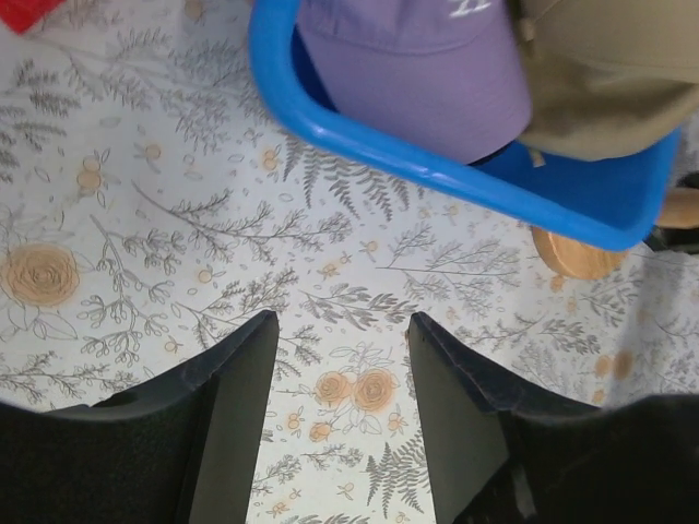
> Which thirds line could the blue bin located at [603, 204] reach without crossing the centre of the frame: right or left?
right
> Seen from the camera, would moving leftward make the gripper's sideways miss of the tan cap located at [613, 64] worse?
yes
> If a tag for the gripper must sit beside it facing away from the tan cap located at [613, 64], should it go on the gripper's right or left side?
left
